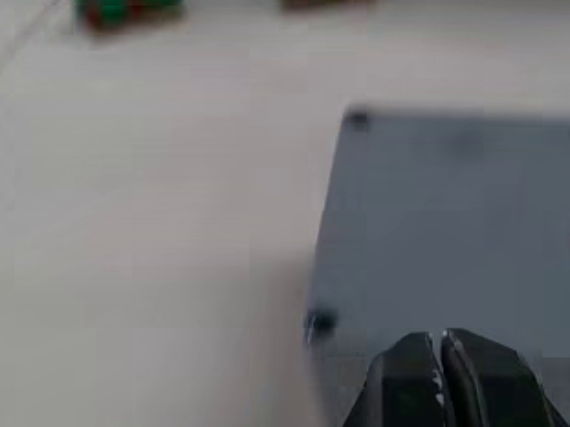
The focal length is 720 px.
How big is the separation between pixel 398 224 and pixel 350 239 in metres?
0.01

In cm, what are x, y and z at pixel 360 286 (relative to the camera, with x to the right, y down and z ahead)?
(1.7, 1.6, 16.1)

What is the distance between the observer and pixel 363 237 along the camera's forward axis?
0.17 meters

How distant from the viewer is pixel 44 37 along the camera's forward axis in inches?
13.95

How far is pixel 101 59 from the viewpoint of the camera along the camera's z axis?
0.34m

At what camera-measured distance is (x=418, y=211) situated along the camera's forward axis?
0.17 metres

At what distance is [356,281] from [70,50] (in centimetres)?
23.2

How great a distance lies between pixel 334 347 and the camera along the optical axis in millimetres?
152

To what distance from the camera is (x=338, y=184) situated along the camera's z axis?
0.18 metres

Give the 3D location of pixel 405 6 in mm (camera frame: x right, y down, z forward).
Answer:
(56, -94, 337)

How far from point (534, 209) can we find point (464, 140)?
0.03 metres

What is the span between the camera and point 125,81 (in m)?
0.33

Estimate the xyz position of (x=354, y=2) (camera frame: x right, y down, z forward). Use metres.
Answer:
(0.033, -0.096, 0.343)

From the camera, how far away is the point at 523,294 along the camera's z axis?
153 mm

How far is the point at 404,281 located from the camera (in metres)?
0.16

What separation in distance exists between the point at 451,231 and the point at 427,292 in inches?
0.74

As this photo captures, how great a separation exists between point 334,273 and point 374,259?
10 mm
